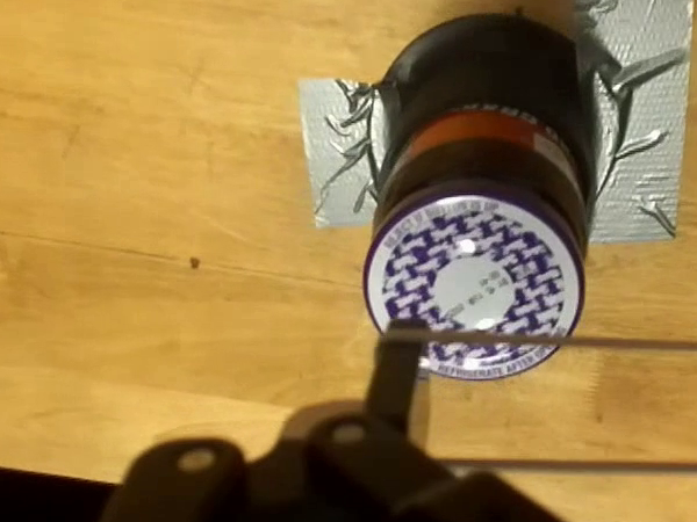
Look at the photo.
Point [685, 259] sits 38.0 cm from the camera.
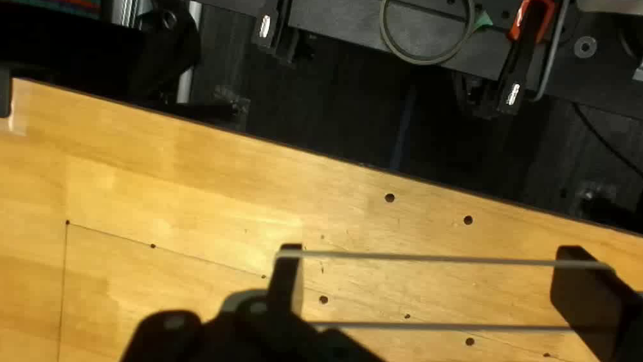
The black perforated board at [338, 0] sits 42.8 cm from the camera.
